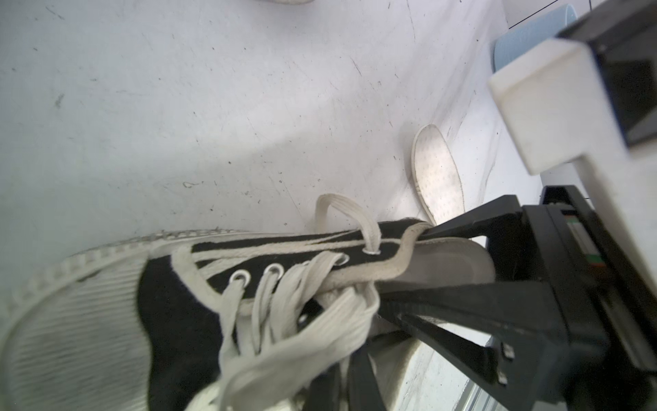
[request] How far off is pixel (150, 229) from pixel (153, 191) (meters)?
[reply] 0.019 m
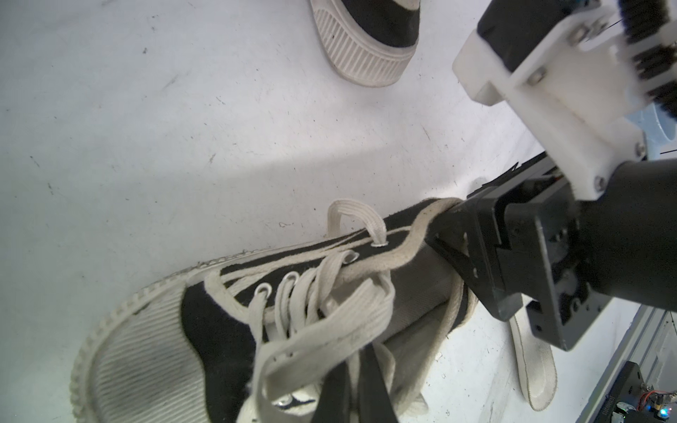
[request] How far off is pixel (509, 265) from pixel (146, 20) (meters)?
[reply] 0.242 m
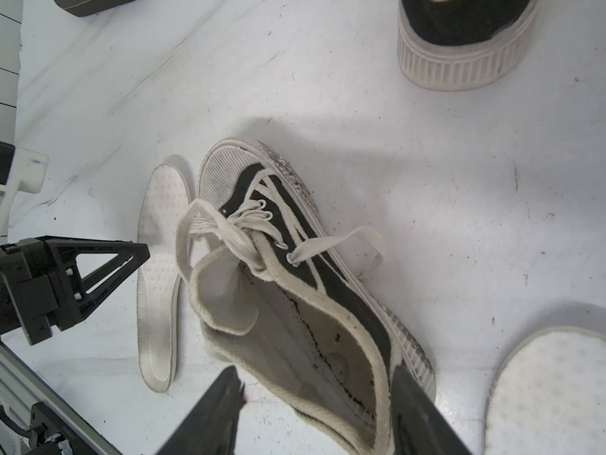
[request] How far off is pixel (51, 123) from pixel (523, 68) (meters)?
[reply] 0.581 m
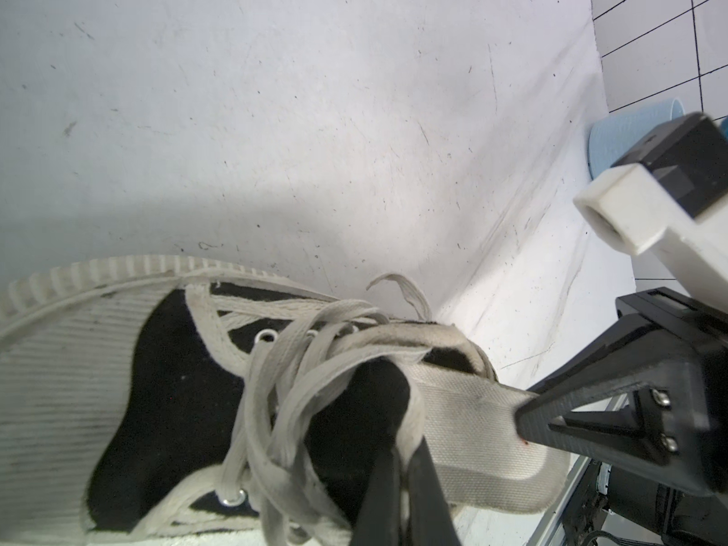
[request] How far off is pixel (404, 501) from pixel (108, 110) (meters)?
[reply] 0.172 m
